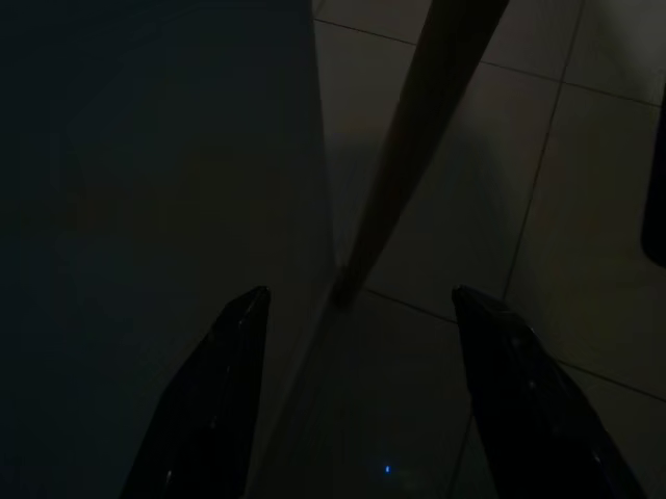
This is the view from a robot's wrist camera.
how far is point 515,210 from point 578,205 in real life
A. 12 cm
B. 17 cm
A.
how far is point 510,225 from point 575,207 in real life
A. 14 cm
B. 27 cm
A.
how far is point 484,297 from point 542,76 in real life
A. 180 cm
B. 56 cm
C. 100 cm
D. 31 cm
C.
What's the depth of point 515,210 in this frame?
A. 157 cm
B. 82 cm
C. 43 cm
B.
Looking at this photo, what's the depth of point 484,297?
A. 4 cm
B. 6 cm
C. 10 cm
C.
